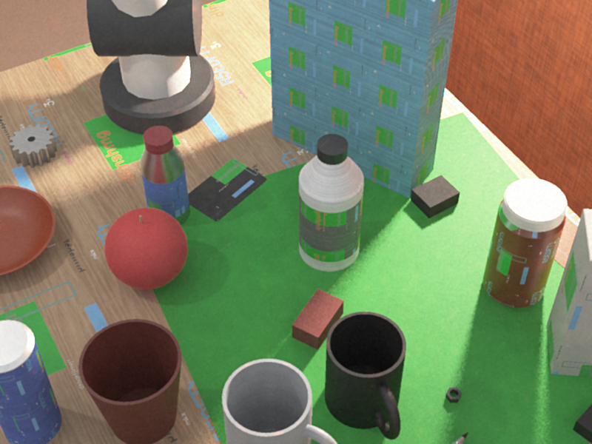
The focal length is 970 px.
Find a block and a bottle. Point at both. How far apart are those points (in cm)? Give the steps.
Block: at (435, 196), depth ≈ 106.8 cm
Bottle: at (164, 174), depth ≈ 100.2 cm
Difference in the image plane ≈ 29.1 cm
Depth difference = 106.8 - 100.2 = 6.6 cm
Distance = √(difference in the image plane² + depth difference²) = √(29.1² + 6.6²) = 29.8 cm
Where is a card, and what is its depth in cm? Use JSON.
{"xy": [225, 189], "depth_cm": 110.0}
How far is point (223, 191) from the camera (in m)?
1.099
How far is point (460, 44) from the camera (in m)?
1.561
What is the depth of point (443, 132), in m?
1.164
